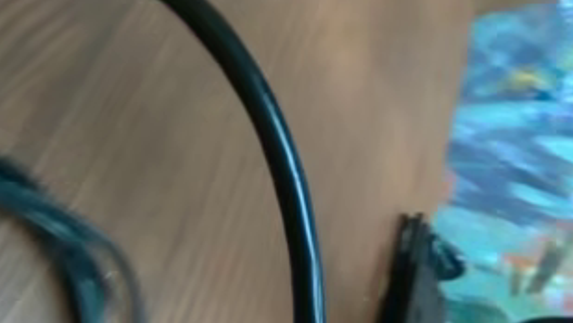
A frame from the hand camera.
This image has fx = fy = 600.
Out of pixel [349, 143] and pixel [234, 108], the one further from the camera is pixel [349, 143].
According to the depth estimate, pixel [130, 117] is 0.286 meters from the camera.
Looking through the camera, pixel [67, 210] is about 0.249 meters away.
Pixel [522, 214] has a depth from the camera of 1.036 meters.
